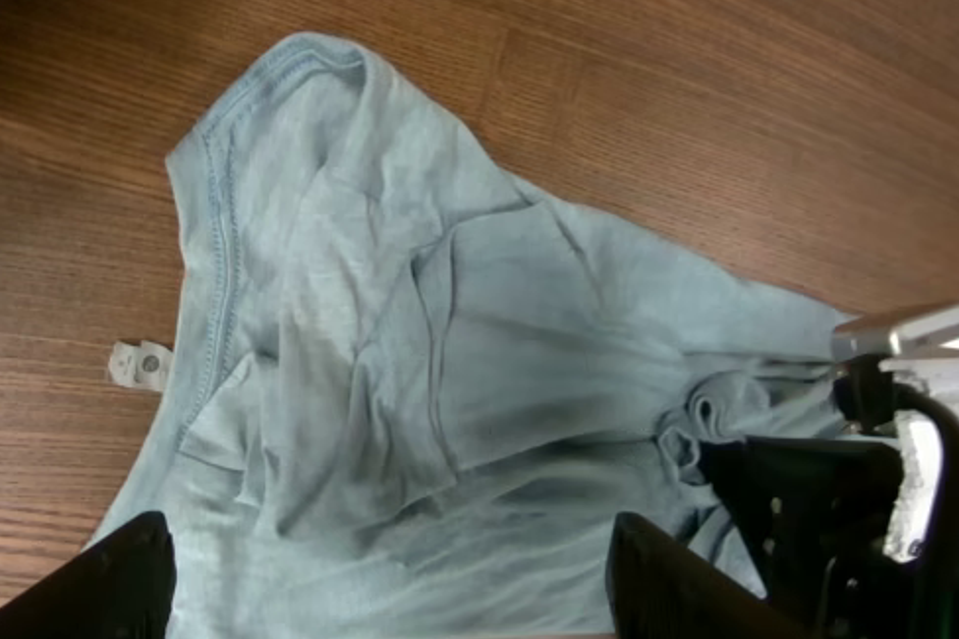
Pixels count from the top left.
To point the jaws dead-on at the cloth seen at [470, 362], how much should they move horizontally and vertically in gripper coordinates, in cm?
right 3.2 cm, then down 6.7 cm

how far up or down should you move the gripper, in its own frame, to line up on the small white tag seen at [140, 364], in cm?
down 4.7 cm

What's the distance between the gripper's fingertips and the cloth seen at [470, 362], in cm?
around 18.7 cm

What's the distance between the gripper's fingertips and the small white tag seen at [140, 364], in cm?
around 17.1 cm

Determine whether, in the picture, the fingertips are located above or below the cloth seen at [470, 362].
below

